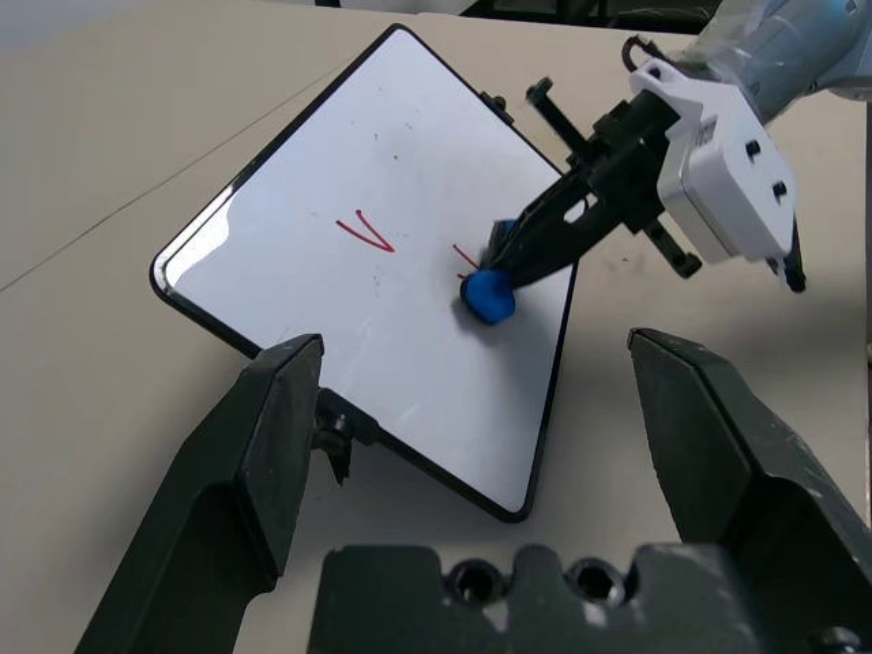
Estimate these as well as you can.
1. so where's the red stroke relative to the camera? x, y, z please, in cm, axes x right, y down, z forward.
(-2.9, -4.6, 28.8)
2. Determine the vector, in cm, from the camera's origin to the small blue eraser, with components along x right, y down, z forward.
(2.7, -2.2, 30.4)
